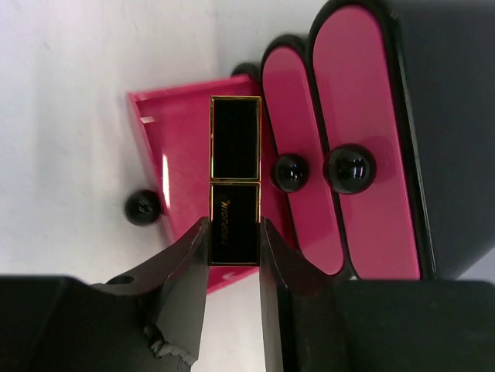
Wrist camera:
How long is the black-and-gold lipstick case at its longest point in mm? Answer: 73 mm end to end.
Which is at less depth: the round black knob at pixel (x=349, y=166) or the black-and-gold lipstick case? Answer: The nearer one is the black-and-gold lipstick case.
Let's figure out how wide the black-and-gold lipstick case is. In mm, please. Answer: About 22 mm, judging by the image.
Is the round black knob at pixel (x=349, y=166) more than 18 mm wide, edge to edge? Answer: Yes
